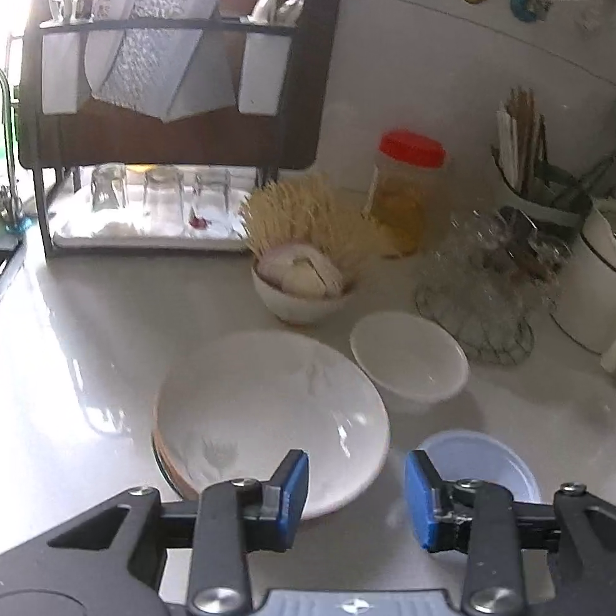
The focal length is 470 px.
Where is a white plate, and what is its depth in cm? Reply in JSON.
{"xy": [272, 411], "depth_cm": 40.3}
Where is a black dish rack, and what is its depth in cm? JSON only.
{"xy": [159, 148], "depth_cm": 49.0}
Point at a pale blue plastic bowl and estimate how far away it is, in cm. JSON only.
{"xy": [484, 467], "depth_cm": 39.7}
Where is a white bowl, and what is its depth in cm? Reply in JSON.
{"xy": [409, 361], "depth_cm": 49.6}
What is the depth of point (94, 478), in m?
0.322
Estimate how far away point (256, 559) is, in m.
0.317
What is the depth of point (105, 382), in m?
0.390
